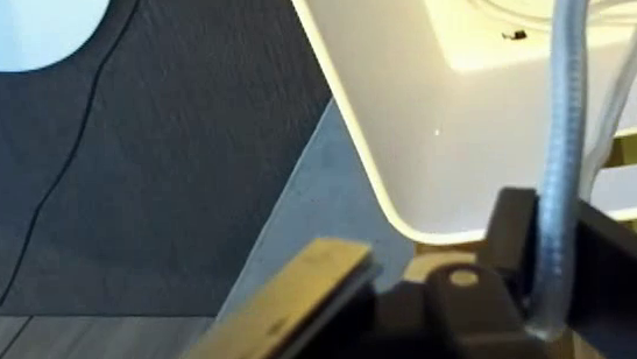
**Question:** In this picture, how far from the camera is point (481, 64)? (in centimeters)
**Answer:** 53.6 centimeters

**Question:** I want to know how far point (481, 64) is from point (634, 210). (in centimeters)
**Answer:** 17.7 centimeters

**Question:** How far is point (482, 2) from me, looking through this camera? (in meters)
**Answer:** 0.517 meters

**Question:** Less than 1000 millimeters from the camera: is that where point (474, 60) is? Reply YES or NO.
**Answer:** YES

